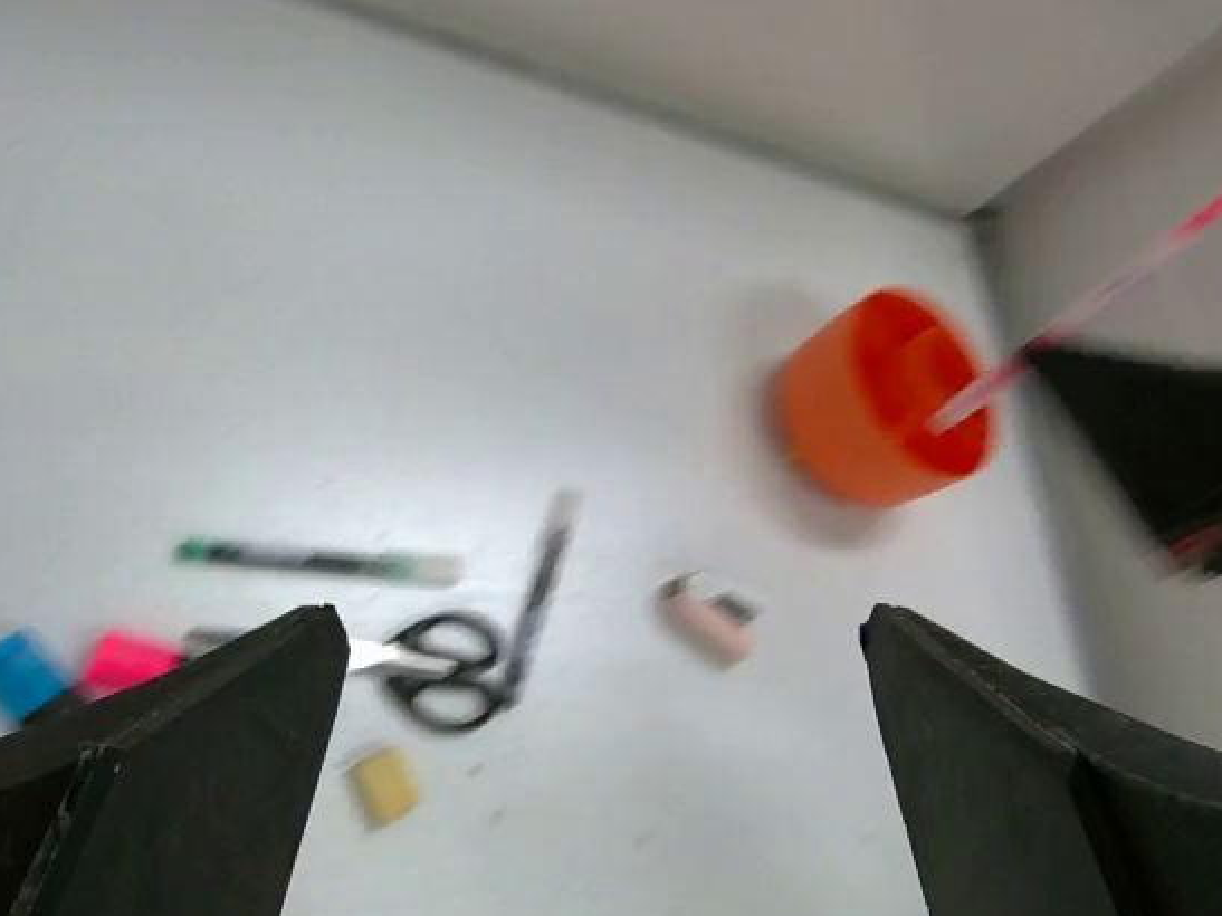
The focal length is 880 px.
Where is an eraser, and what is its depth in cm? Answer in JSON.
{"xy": [387, 783], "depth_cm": 42.8}
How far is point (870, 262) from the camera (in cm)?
79.6
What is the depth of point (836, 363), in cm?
59.1
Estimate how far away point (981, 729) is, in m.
0.103
